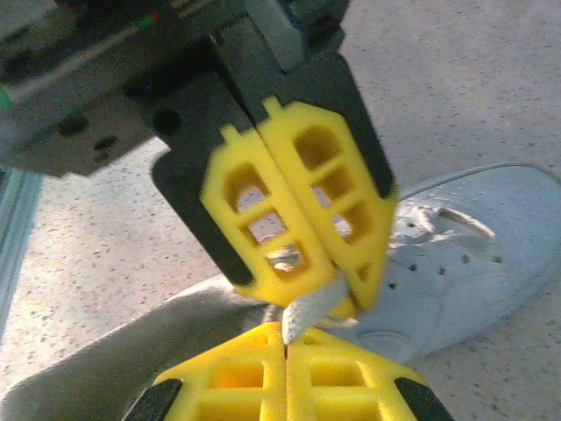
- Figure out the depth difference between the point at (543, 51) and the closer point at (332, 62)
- Estimated 22.8 centimetres.
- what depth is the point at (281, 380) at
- The point at (281, 380) sits about 6.3 centimetres away.
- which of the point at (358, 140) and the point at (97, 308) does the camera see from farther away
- The point at (97, 308) is more distant.
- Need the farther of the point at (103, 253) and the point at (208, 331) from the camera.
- That's the point at (103, 253).
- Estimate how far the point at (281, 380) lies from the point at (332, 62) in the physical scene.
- I get 6.8 centimetres.
